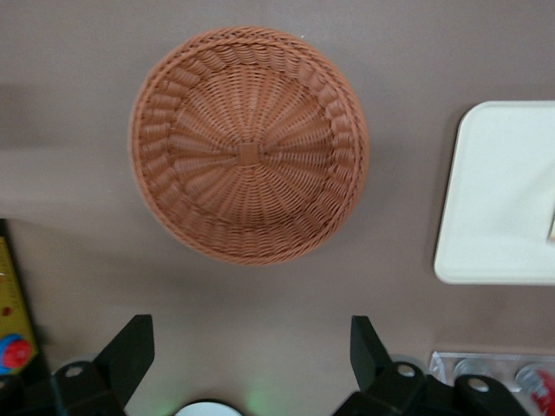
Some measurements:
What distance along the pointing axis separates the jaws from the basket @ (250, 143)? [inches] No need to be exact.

12 in.

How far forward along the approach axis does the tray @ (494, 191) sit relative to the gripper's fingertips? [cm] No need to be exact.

31 cm.

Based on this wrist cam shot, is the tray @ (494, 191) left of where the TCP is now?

No.

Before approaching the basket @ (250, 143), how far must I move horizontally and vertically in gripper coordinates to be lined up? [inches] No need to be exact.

Left by 1 in and up by 4 in.

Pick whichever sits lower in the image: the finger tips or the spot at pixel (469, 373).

The spot at pixel (469, 373).

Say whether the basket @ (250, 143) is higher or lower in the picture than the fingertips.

Higher.

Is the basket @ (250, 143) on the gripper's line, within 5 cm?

No.

